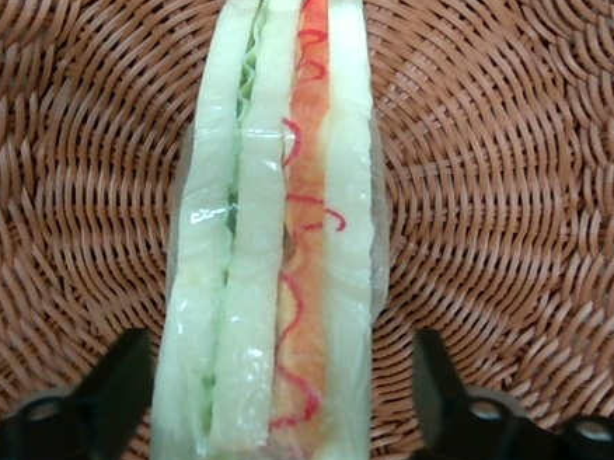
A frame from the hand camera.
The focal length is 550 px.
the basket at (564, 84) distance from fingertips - 5.7 inches
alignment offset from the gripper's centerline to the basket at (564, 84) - right by 4.1 inches; up by 3.1 inches
